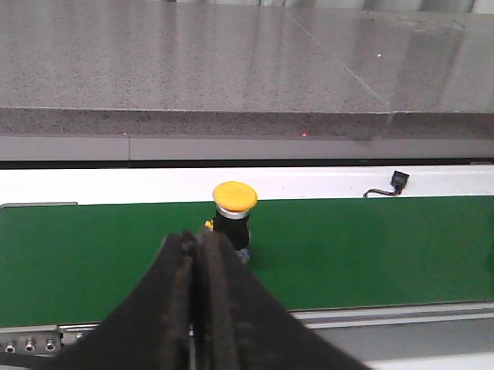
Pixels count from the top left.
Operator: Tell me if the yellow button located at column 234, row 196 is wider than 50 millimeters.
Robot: No.
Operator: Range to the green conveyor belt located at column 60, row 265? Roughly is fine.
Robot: 404 millimeters.
